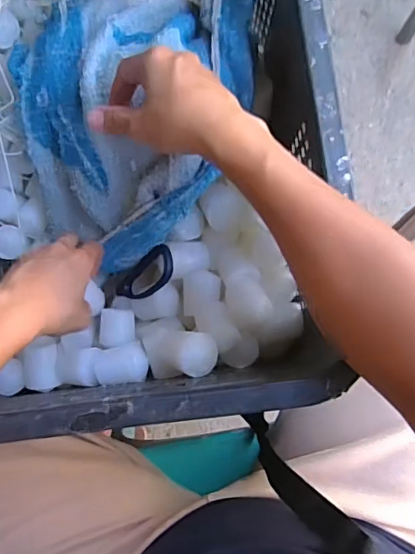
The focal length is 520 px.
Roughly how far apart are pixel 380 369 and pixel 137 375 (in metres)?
0.245

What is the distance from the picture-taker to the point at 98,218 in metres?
0.515

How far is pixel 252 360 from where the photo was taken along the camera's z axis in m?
0.500

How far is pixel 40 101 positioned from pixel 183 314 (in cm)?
25.3

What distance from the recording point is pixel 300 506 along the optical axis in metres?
0.399

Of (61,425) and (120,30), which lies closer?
(61,425)

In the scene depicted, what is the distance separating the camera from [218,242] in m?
0.524

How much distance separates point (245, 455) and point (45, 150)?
1.240 feet

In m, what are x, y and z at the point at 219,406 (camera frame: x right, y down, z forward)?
(0.006, 0.089, 0.348)

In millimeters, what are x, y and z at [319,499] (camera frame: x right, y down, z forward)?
(85, 174, 398)

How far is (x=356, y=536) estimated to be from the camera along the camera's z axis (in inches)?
14.40

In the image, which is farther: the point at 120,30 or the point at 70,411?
the point at 120,30

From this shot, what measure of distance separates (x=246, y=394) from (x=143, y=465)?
225 millimetres

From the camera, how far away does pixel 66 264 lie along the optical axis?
0.434 meters

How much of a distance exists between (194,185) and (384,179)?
60.4 cm

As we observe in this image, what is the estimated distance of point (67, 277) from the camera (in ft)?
1.386

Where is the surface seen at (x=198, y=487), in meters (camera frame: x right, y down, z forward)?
(-0.012, 0.225, 0.530)

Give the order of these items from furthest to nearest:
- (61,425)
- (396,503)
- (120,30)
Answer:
(120,30) → (396,503) → (61,425)

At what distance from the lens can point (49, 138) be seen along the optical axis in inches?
20.73

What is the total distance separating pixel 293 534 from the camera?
383 mm

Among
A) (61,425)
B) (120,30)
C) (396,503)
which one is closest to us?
(61,425)

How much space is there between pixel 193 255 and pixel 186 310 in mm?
57
